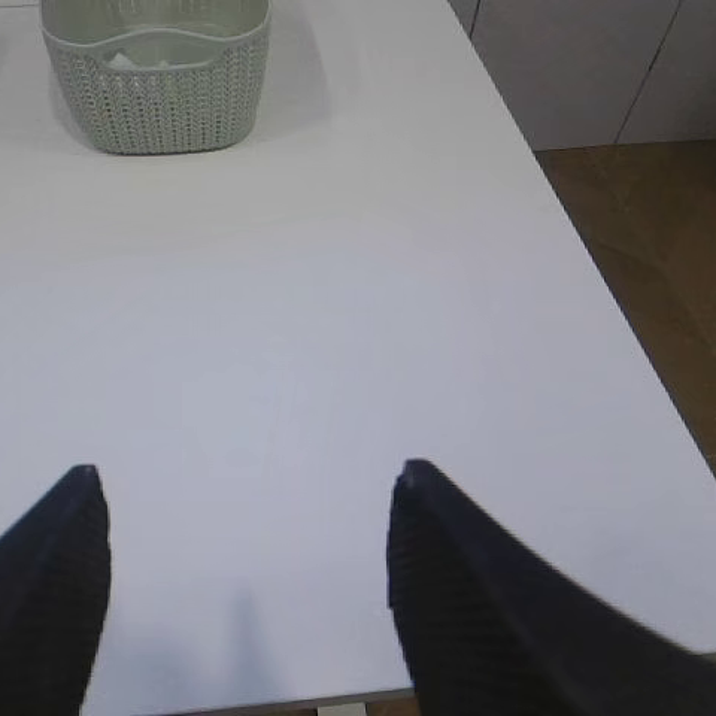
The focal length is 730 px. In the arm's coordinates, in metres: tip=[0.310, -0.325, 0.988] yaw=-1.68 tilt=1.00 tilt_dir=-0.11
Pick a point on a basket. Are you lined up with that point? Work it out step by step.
Basket: at (157, 67)
Spot straight below the gripper: (233, 681)
Offset right in the picture ≈ -0.046 m
Offset up in the picture ≈ 0.347 m
Picture right, in the arm's axes = (cos(yaw), sin(yaw)) = (cos(-1.68), sin(-1.68)) = (-0.109, -0.994)
Picture up, in the arm's axes = (-sin(yaw), cos(yaw)) = (0.994, -0.109)
Move = offset right × picture right + offset up × picture up = -0.046 × (-0.109, -0.994) + 0.347 × (0.994, -0.109) = (0.350, 0.008) m
Goal = tip + move = (0.310, -0.325) + (0.350, 0.008) = (0.660, -0.317) m
Length of the move = √(0.350² + 0.008²) = 0.350 m
Lined up (within 0.02 m)? 0.350 ≥ 0.02, so no
